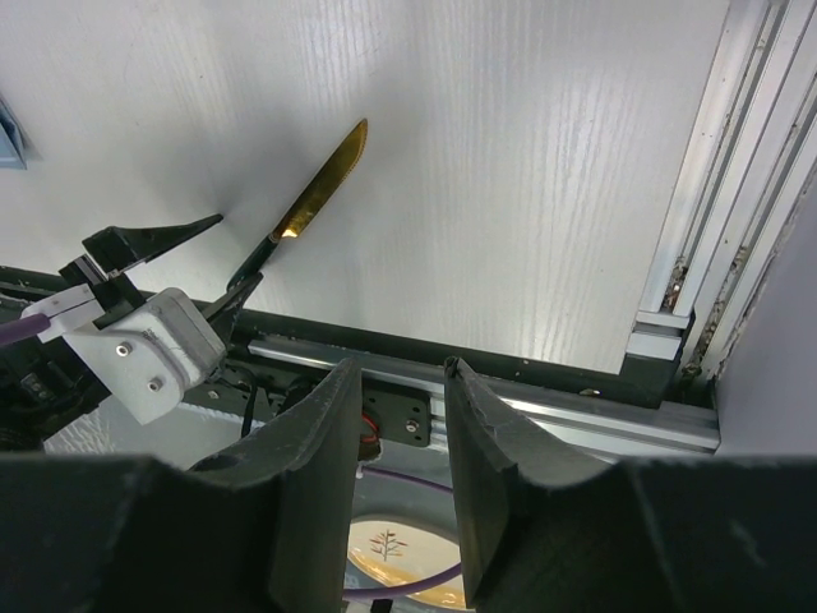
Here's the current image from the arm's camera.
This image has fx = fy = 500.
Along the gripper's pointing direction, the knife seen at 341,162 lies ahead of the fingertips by 17.8 centimeters.
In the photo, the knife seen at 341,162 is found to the left of the gripper.
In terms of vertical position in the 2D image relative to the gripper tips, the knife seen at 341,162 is further up.
